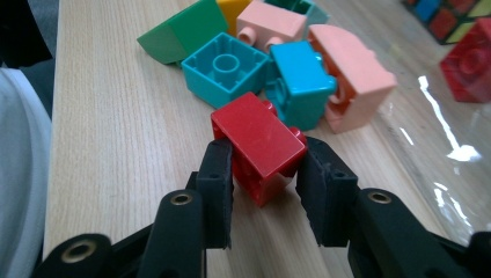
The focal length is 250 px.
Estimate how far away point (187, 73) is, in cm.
12.4
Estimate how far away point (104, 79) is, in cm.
14.7
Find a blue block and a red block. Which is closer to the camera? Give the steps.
Blue block: at (224, 68), depth ≈ 13.1 cm
Red block: at (270, 148), depth ≈ 8.0 cm
Depths: 8.0 < 13.1
Closer to the camera: red block
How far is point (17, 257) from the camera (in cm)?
14.3
